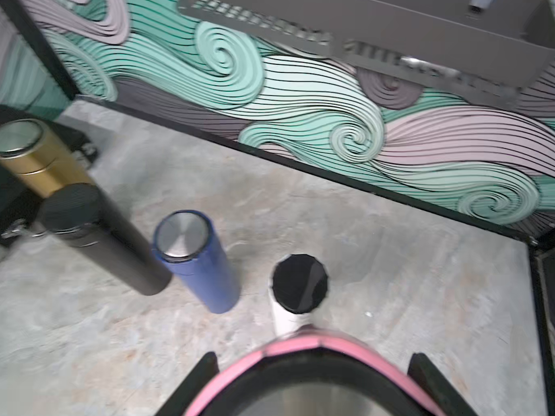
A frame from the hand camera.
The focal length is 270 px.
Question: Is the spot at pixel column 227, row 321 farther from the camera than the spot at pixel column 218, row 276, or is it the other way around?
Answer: the spot at pixel column 227, row 321

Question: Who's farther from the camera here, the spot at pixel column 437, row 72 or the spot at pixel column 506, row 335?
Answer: the spot at pixel column 506, row 335

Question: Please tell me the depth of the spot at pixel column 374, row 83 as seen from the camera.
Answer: 47.0 centimeters

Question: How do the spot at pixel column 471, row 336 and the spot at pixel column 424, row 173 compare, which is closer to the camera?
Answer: the spot at pixel column 471, row 336

